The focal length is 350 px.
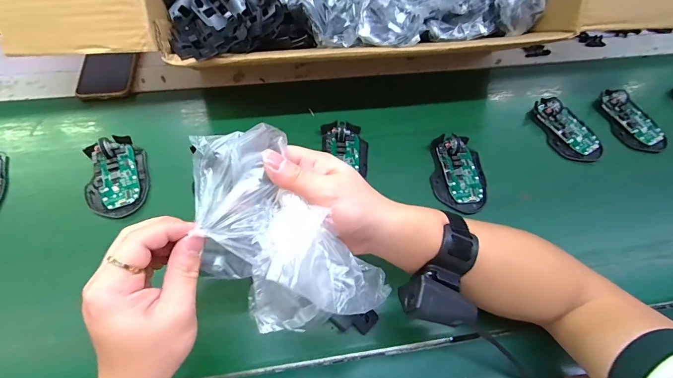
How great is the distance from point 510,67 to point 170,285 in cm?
60.7

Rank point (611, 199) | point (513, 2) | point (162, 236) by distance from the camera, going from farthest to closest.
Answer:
point (611, 199), point (513, 2), point (162, 236)

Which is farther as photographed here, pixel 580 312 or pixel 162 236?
pixel 580 312

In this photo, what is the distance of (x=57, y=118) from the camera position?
0.485 meters

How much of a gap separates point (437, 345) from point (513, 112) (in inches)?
14.94

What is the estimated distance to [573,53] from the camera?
61.4 cm

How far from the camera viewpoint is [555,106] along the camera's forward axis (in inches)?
20.47

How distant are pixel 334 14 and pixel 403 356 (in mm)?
419

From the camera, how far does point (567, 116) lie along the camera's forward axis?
1.745ft

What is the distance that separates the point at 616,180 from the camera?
49.9cm

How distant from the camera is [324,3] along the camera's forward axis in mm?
469

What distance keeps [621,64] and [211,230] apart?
72.4 cm

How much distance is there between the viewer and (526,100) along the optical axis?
55.5 cm

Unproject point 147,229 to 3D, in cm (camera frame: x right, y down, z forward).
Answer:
(-13.7, 3.0, 25.2)

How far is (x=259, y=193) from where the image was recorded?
0.298 meters

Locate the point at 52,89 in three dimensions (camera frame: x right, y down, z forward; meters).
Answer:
(-0.413, -0.145, 0.507)

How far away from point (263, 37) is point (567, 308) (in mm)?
441

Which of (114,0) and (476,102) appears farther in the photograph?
(476,102)

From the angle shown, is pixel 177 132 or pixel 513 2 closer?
pixel 513 2

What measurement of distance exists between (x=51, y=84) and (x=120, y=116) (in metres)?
0.122

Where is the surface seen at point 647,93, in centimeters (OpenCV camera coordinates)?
(49.8, -15.3, 55.6)

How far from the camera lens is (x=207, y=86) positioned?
0.540 metres

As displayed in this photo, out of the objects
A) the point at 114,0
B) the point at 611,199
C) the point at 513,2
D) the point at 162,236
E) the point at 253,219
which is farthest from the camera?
the point at 611,199
